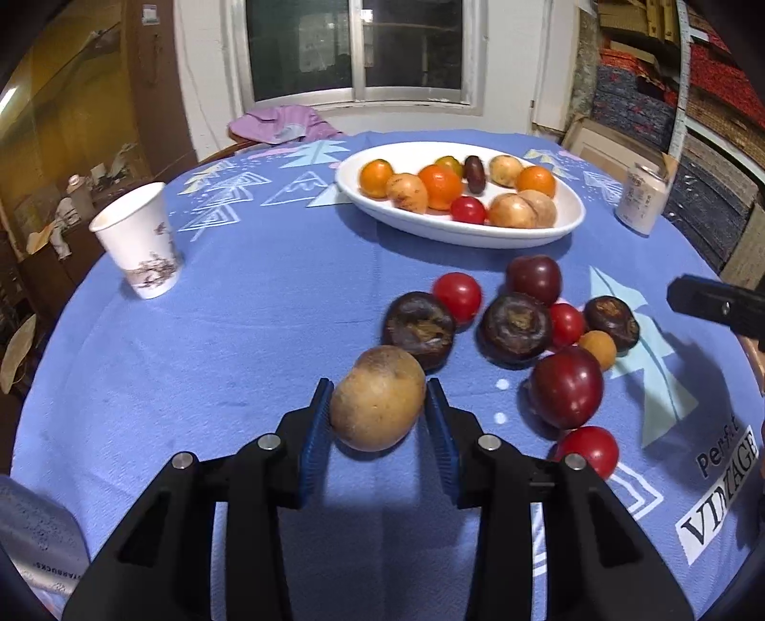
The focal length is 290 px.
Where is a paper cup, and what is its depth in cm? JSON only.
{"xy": [134, 229], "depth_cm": 15.6}
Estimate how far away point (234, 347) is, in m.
0.17
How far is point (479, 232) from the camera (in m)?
0.18
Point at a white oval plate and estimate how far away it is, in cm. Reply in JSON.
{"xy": [405, 156], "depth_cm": 33.9}
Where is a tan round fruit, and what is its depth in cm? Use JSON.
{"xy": [376, 406], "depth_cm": 9.8}
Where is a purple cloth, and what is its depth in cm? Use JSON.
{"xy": [282, 123], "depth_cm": 84.9}
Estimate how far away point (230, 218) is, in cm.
28.5
